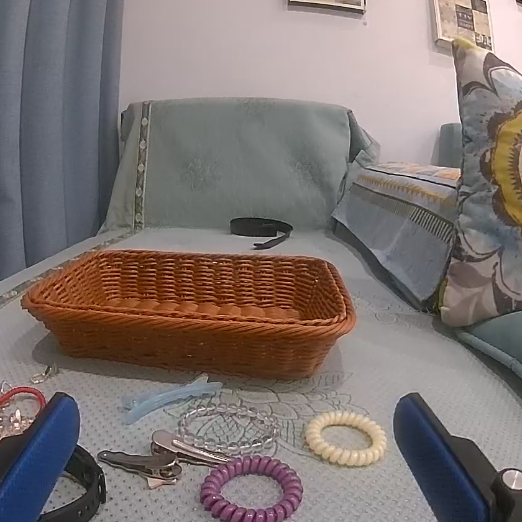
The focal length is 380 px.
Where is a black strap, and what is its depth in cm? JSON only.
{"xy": [253, 227], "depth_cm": 108.8}
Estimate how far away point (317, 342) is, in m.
0.283
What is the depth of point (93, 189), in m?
1.215
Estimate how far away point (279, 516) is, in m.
0.172
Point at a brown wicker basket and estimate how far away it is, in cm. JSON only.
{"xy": [205, 329], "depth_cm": 27.5}
